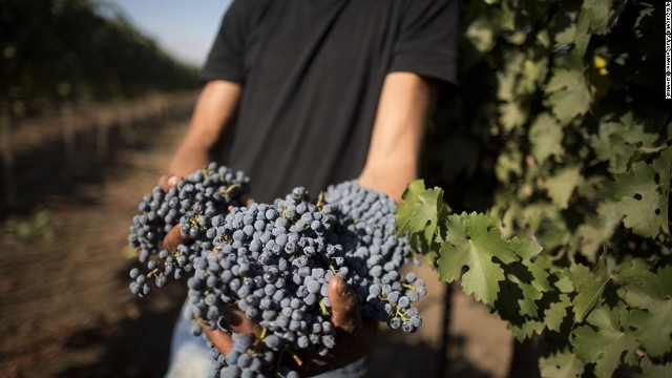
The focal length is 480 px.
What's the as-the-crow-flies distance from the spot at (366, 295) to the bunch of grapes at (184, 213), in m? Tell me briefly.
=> 0.217 m
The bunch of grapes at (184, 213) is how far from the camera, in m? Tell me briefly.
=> Somewhere near 0.531 m.
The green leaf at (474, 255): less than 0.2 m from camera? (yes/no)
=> no
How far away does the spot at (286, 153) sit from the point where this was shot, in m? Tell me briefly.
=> The camera is 0.730 m from the spot at (286, 153).
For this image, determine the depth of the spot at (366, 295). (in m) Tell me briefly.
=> It's 0.498 m away.
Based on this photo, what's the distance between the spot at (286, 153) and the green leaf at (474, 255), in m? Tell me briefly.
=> I'd say 0.351 m.
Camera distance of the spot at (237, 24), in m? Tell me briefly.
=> 0.769 m.
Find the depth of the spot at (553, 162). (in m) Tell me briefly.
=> Looks like 0.661 m.
